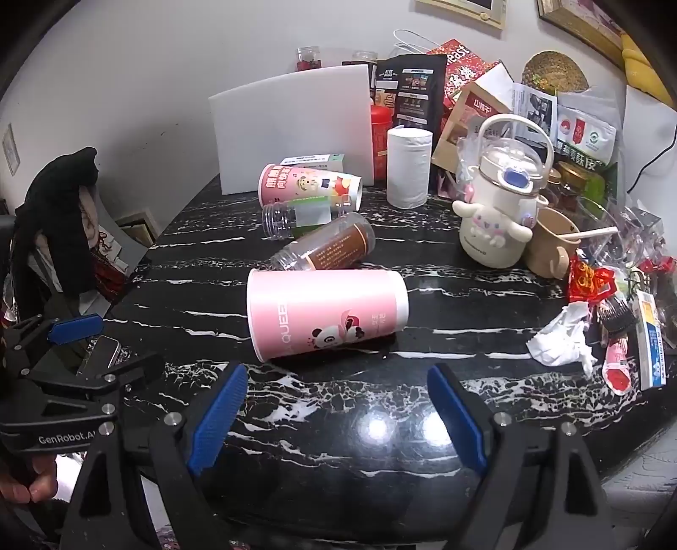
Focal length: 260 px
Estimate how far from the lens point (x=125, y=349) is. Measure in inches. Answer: 10.7in.
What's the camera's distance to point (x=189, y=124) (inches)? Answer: 23.1in.
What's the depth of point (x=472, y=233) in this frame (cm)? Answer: 27.2cm.
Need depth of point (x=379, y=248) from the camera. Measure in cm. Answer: 35.6cm.
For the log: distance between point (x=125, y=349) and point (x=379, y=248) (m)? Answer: 0.394m.
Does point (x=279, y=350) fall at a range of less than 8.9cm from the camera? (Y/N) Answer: N.
